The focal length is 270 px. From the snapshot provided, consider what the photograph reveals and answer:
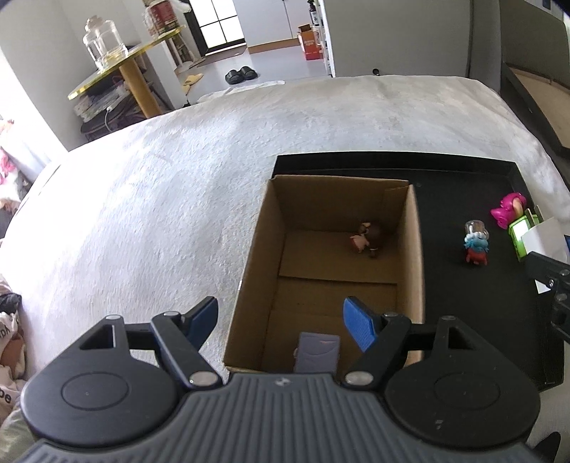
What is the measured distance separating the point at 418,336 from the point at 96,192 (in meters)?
0.709

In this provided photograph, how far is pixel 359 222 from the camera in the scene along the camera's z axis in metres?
0.289

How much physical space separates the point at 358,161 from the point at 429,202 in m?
0.116

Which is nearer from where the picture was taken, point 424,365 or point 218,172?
point 424,365

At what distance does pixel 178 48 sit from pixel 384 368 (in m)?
3.236

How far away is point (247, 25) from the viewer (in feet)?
6.126

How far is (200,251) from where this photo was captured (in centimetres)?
35.3

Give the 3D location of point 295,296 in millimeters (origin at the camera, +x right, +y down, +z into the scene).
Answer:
(16, 63, 281)

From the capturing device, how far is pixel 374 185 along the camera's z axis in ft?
0.792

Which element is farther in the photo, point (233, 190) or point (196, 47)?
point (196, 47)

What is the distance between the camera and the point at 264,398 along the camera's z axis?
53mm

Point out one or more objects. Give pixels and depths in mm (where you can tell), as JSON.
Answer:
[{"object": "pale fuzzy bedcover", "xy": [160, 199], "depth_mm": 446}, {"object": "open cardboard box", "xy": [249, 271], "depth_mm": 218}, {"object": "round gold-edged table", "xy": [121, 68]}, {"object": "clear glass jar", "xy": [103, 43]}, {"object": "lilac block", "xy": [317, 351], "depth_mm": 207}, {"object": "small brown figurine", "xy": [367, 239], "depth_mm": 273}]

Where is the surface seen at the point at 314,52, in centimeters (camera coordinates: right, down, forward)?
(25.2, -139.8, 164.7)

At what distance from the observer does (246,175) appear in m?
0.425

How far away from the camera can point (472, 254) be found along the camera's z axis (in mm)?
253

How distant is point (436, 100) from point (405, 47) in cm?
105.8

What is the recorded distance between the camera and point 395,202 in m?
0.249

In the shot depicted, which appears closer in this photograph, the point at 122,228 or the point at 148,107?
the point at 122,228
